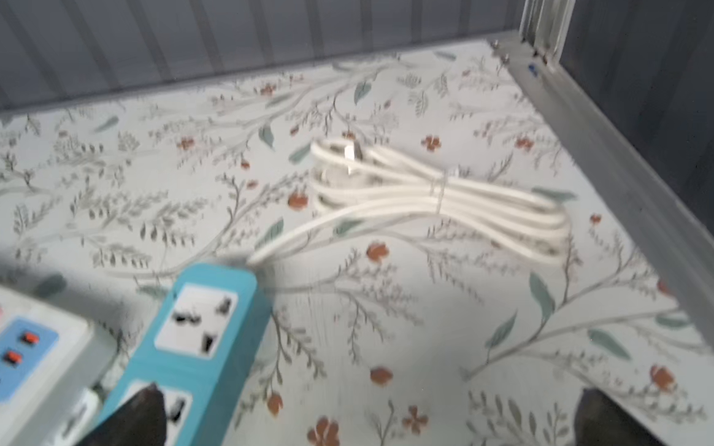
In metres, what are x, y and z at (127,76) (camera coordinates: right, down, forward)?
(-0.248, -0.151, 0.443)

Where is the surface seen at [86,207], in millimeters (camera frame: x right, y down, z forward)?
(-207, -13, 325)

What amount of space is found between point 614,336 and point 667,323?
0.032 m

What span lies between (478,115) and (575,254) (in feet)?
0.466

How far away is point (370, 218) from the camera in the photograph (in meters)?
0.295

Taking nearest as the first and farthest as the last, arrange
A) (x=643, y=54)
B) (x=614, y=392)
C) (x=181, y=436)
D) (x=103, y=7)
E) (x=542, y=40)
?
1. (x=181, y=436)
2. (x=614, y=392)
3. (x=643, y=54)
4. (x=103, y=7)
5. (x=542, y=40)

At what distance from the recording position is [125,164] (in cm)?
35.2

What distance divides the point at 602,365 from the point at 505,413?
0.059 m

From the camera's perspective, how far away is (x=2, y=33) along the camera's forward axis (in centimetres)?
39.3

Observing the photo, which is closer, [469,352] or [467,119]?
[469,352]

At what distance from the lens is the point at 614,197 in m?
0.292

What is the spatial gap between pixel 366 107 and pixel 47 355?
10.76 inches

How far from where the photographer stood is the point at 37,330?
9.13 inches

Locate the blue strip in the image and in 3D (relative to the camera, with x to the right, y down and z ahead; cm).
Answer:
[212,345], at (-7.2, 5.6, 21.8)

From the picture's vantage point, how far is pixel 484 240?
0.274m

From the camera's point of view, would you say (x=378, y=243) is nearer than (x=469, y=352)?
No

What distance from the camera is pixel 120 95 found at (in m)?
0.418

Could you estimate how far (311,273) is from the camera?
27.4cm
